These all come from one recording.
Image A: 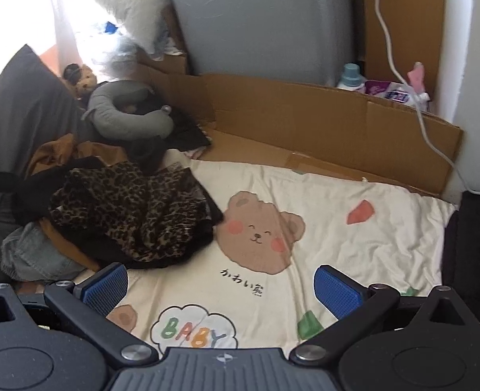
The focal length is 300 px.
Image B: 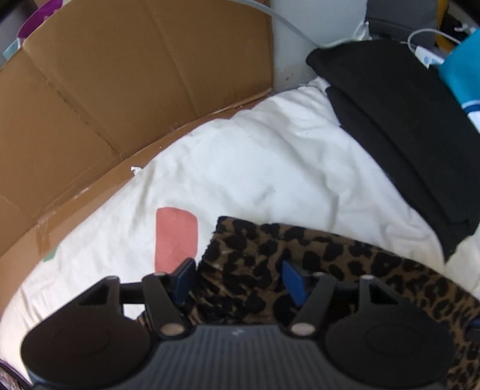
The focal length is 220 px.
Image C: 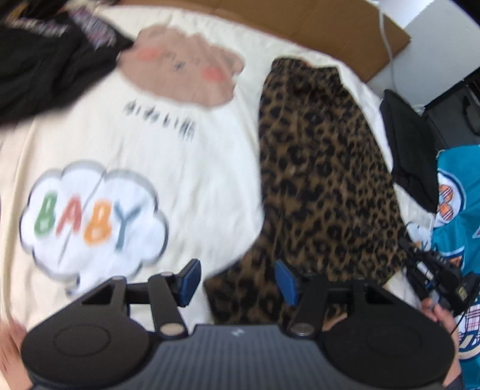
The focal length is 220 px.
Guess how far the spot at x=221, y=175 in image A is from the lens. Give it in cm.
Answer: 82.0cm
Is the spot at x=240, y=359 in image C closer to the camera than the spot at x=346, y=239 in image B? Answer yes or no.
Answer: Yes
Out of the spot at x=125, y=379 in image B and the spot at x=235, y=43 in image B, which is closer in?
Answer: The spot at x=125, y=379 in image B
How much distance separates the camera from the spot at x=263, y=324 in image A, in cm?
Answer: 52.9cm
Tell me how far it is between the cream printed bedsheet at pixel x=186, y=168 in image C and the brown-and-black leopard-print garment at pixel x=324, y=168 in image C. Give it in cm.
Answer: 17.5cm
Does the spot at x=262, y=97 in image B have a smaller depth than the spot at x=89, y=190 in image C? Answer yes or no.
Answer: No
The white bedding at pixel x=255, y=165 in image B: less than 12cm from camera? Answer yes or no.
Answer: No
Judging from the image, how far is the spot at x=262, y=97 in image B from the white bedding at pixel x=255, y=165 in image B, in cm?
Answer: 12.9cm
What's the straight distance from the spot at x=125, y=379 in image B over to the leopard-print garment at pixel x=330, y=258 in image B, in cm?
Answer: 13.4cm
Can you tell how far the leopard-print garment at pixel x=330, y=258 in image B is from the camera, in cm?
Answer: 13.7cm
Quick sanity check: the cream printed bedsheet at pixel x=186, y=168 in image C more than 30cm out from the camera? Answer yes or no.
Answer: No
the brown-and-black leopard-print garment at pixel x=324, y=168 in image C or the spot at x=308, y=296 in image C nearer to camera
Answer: The spot at x=308, y=296 in image C
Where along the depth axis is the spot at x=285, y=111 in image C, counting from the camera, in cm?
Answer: 25.8cm
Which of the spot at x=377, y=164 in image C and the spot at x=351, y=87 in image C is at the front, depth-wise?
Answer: The spot at x=377, y=164 in image C
